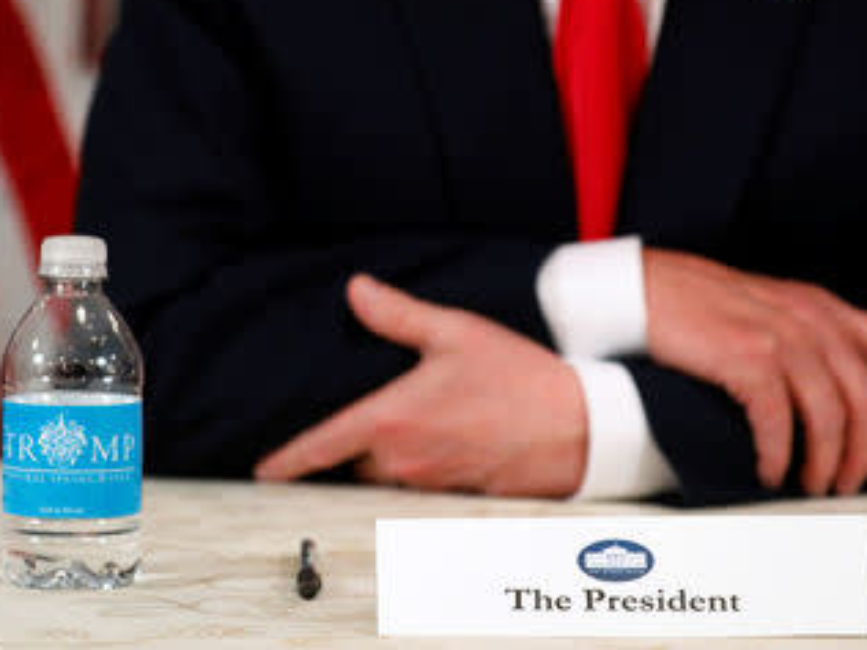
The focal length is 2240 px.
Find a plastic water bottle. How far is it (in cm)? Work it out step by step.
Position in the image: (72, 431)
Opposite edges: (69, 588), (72, 237)
Size in pixels = √((72 − 69)² + (588 − 237)²) = 351 px
True size ≈ 18.3 cm
Depth = focal length × true size / size in pixels = 2240 × 18.3 / 351 = 116.8 cm
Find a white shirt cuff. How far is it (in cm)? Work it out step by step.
Position in the image: (618, 437)
Opposite edges: (596, 360), (635, 497)
Size in pixels = √((635 − 596)² + (497 − 360)²) = 142 px
True size ≈ 9.1 cm
Depth = focal length × true size / size in pixels = 2240 × 9.1 / 142 = 143.5 cm
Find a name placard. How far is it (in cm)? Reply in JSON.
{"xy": [629, 577], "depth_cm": 108.6}
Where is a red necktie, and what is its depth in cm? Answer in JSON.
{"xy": [599, 42], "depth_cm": 161.1}
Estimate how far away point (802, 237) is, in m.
1.665
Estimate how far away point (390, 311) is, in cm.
148.4
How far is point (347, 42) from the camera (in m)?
1.635
